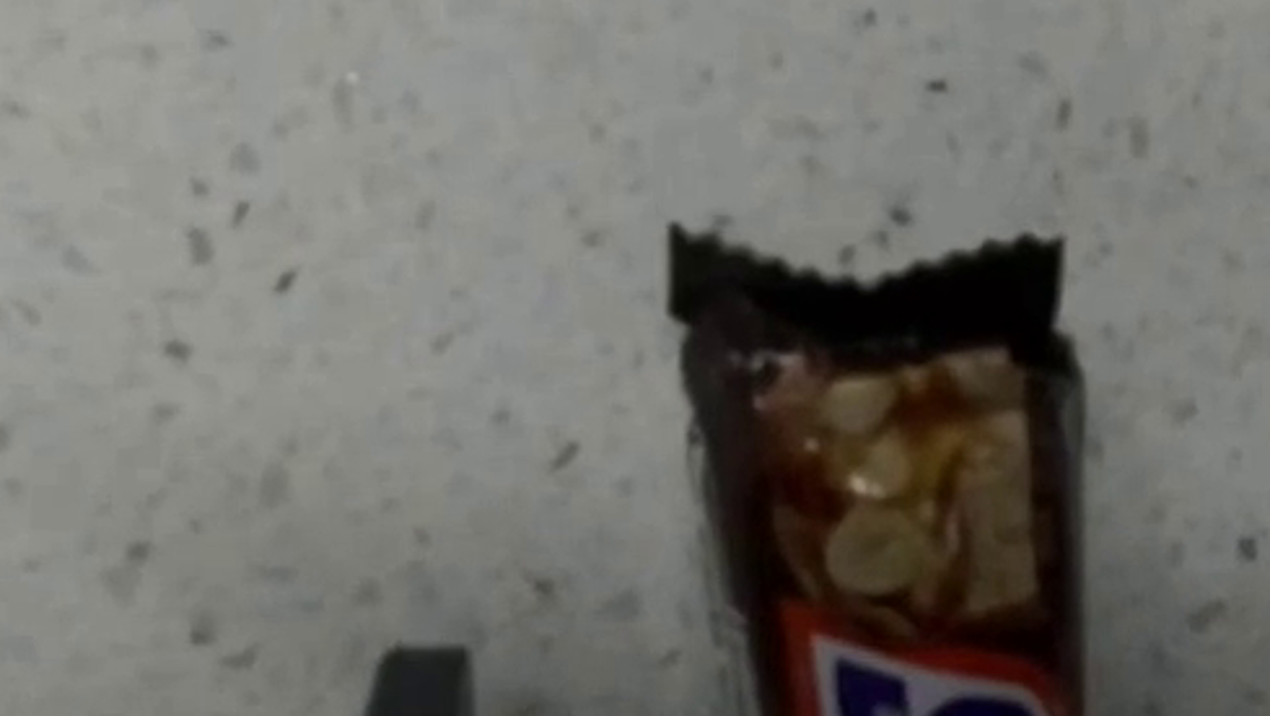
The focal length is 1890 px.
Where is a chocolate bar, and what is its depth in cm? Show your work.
Position in the image: (879, 385)
Edge pixels: (745, 695), (1077, 651)
Span in the image = sqrt((1077 - 745)^2 + (695 - 651)^2) = 335 px
Physical span ≈ 2.8 cm
Distance = focal length * physical span / span in the image = 1890 * 2.8 / 335 = 15.8 cm
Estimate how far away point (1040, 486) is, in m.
0.155
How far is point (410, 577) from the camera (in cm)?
18.0
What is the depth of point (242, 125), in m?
0.170
